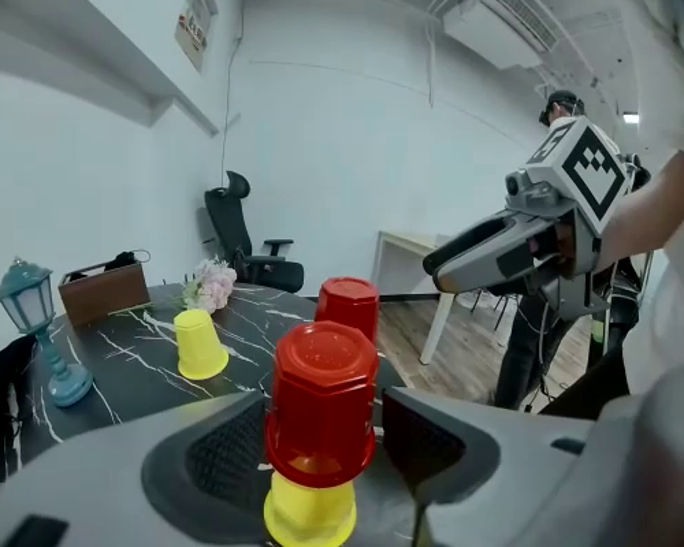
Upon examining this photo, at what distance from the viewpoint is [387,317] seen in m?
1.884

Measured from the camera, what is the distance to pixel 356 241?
1.868 meters

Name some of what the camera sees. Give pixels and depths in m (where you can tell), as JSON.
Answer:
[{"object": "brown box", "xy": [101, 290]}, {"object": "lone yellow cup", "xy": [197, 345], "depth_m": 0.214}, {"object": "blue lamp", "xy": [69, 384]}, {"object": "upturned yellow cup", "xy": [311, 518]}, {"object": "upturned red cup", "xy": [323, 398], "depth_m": 0.069}]

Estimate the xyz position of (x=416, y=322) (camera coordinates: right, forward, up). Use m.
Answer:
(0.706, 1.862, -0.449)

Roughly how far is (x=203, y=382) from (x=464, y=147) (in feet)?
8.704

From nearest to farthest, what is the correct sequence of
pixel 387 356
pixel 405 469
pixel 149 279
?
pixel 405 469, pixel 149 279, pixel 387 356

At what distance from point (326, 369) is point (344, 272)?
1.857 metres

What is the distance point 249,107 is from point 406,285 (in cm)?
217.2

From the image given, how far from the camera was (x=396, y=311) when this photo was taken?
2.031 metres

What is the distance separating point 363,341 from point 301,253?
1714 millimetres

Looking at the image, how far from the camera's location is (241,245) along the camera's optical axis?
4.467 feet

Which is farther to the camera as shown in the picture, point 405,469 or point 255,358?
point 255,358

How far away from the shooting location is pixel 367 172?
1699mm

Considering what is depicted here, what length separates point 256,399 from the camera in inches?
2.68

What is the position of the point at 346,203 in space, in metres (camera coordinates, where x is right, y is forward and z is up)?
(0.045, 1.735, 0.605)

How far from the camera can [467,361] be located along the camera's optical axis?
138.7cm

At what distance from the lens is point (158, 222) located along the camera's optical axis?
30.77 inches
